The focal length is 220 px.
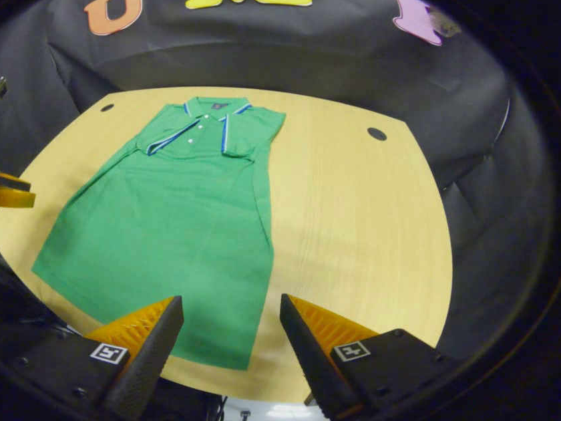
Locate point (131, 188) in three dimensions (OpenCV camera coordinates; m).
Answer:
(-0.243, -0.041, 0.288)

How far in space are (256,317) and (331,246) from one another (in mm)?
142

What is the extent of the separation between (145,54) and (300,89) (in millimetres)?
528

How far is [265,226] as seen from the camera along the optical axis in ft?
0.929

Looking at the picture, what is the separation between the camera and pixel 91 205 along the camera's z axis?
25.6 cm

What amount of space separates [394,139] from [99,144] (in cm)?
75.1

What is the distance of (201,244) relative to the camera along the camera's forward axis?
256 millimetres

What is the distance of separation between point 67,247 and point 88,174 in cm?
19.2

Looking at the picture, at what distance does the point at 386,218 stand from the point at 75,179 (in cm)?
60.3

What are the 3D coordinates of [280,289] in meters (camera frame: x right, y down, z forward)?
(0.004, 0.107, 0.242)

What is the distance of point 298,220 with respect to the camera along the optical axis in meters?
0.301

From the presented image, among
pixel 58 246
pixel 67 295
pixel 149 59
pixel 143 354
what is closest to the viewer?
pixel 143 354

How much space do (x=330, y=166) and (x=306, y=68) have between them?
37.2 centimetres

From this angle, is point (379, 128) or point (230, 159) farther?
point (379, 128)

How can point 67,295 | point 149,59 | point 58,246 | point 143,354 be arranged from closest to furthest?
point 143,354, point 67,295, point 58,246, point 149,59

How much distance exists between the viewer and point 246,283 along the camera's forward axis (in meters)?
0.239

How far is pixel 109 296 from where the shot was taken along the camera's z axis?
0.189 meters

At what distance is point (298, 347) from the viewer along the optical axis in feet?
0.323

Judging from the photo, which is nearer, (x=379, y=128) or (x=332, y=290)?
(x=332, y=290)

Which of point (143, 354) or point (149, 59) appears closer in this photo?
point (143, 354)

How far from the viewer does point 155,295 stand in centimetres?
20.7

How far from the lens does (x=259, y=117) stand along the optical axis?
0.455m

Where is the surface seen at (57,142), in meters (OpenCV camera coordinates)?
(-0.678, -0.255, 0.351)
